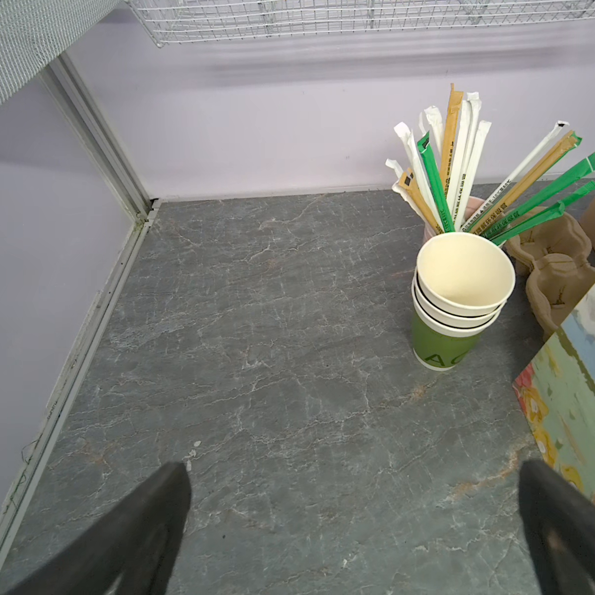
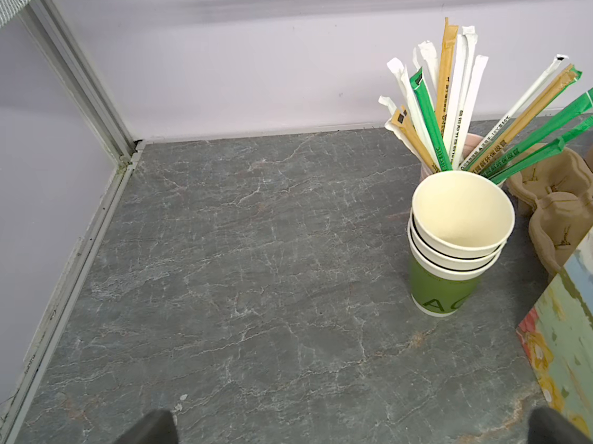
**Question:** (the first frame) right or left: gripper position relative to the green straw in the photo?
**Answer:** Left

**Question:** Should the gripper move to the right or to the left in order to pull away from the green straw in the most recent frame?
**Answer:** Left

